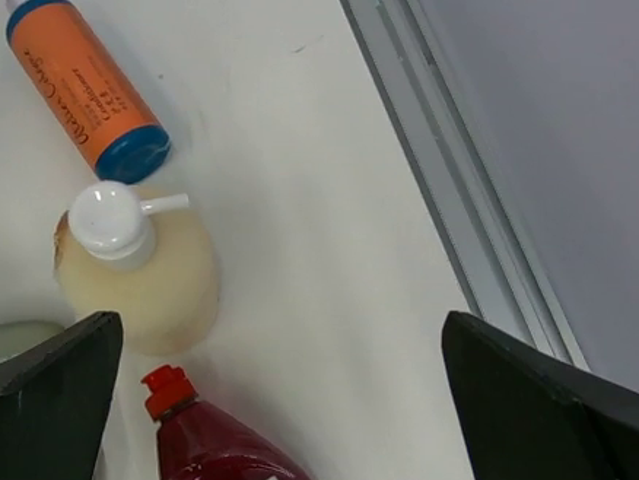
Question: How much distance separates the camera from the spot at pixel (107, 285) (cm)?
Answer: 25.5 cm

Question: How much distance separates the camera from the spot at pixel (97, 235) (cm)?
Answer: 22.0 cm

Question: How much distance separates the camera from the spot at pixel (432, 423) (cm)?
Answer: 37.8 cm

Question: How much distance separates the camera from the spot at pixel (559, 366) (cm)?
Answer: 10.5 cm

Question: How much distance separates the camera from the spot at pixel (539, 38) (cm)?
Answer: 39.1 cm

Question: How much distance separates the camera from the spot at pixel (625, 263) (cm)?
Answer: 37.7 cm

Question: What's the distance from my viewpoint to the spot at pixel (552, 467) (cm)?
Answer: 9.1 cm

